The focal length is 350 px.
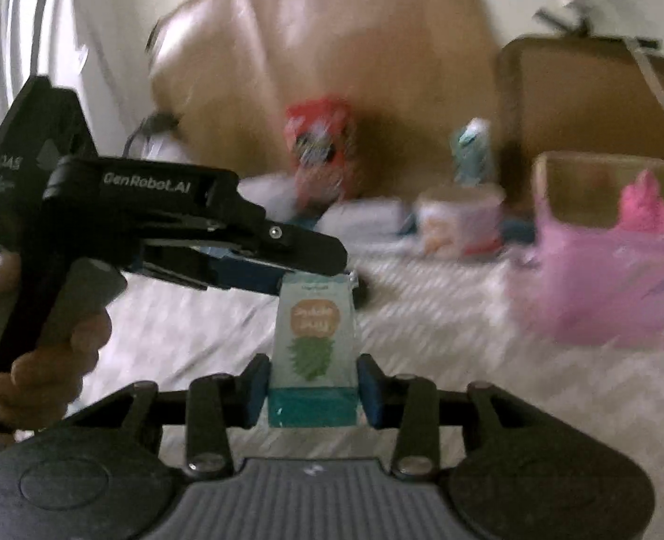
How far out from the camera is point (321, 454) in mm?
144

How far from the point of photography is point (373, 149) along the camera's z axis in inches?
22.05

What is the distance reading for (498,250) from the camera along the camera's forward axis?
293 mm

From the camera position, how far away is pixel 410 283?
0.28 m

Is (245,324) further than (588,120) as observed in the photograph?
No

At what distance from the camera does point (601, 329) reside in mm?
153

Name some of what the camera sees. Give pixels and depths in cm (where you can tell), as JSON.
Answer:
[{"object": "packet", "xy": [314, 348], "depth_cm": 12.5}, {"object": "pink box", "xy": [613, 282]}, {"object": "patterned tablecloth", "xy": [478, 337], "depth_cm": 19.5}]

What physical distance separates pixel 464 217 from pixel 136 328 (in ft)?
1.03

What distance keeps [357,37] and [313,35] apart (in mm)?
84

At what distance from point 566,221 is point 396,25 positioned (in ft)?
1.24

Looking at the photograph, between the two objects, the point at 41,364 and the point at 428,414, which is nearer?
the point at 428,414

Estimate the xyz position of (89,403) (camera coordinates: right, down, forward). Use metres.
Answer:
(-0.175, 0.097, 0.195)

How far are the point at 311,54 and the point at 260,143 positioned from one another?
21.1 cm

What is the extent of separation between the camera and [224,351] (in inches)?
9.31

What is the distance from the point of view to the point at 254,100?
622 mm

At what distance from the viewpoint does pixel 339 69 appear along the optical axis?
521 millimetres

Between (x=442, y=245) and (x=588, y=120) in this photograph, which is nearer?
(x=442, y=245)

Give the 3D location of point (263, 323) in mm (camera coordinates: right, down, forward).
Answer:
(-52, 41, 263)
